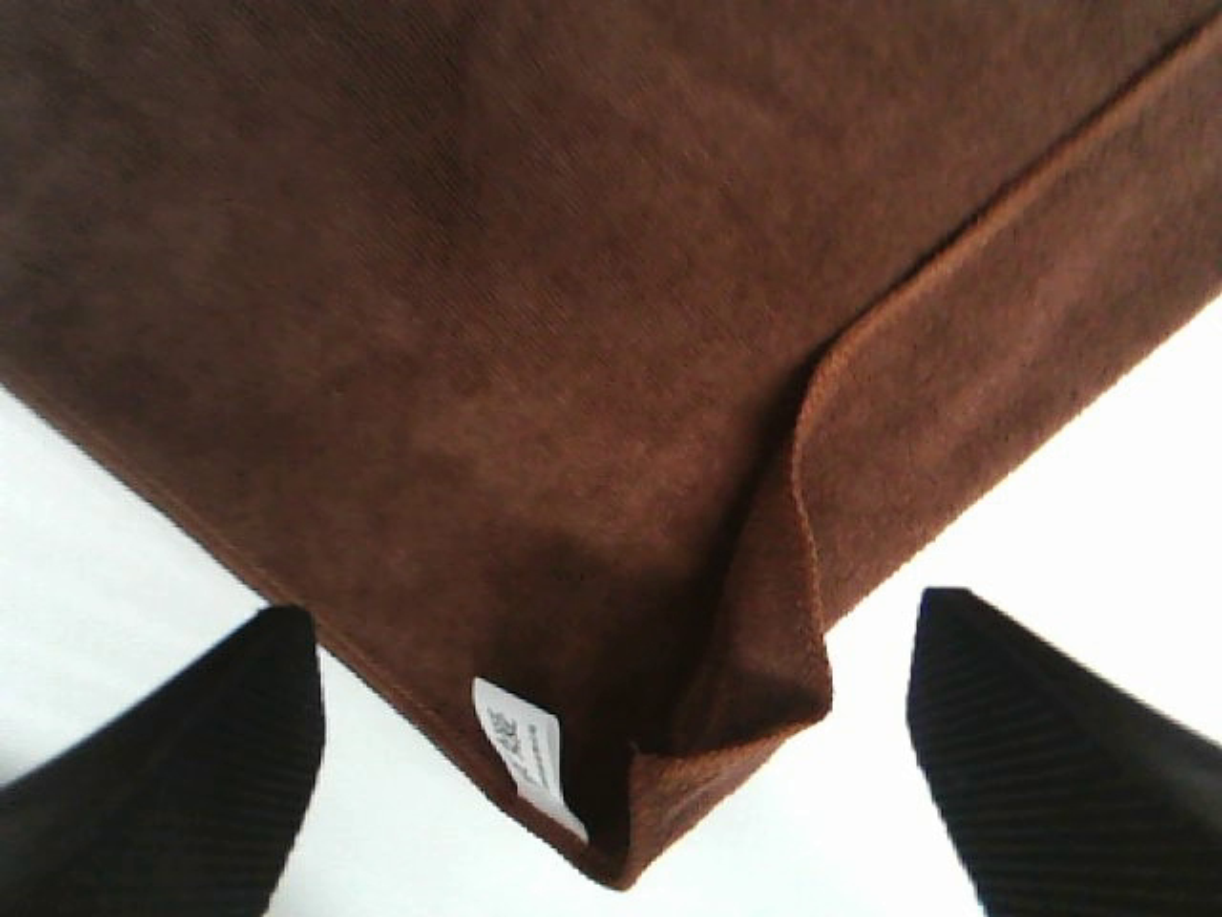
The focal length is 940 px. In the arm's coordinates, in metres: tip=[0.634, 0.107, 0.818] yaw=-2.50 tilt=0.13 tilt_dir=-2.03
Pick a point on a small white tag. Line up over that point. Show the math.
Small white tag: at (526, 755)
Where the gripper would land: (554, 446)
Gap right in the picture ≈ -0.007 m
Gap up in the picture ≈ -0.066 m
Picture right, in the arm's axes = (cos(yaw), sin(yaw)) = (cos(-2.50), sin(-2.50)) = (-0.801, -0.598)
Picture up, in the arm's axes = (-sin(yaw), cos(yaw)) = (0.598, -0.801)
Move = gap right × picture right + gap up × picture up = -0.007 × (-0.801, -0.598) + (-0.066) × (0.598, -0.801) = (-0.034, 0.057) m
New position = tip + move = (0.634, 0.107) + (-0.034, 0.057) = (0.600, 0.164) m
Length of the move = √((-0.034)² + 0.057²) = 0.066 m
Already lined up (within 0.02 m)? 0.066 ≥ 0.02, so no
